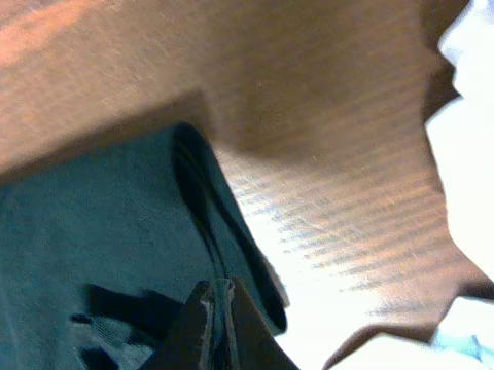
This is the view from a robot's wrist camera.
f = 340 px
forward distance from the jaw tips along the gripper's pointing direction to the black garment located at (x=116, y=227): 6cm
